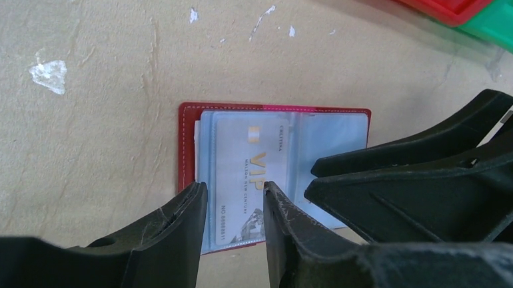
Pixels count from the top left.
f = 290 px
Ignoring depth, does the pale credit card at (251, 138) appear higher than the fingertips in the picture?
yes

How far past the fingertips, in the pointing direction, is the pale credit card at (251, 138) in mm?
49

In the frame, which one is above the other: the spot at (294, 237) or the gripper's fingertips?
the gripper's fingertips

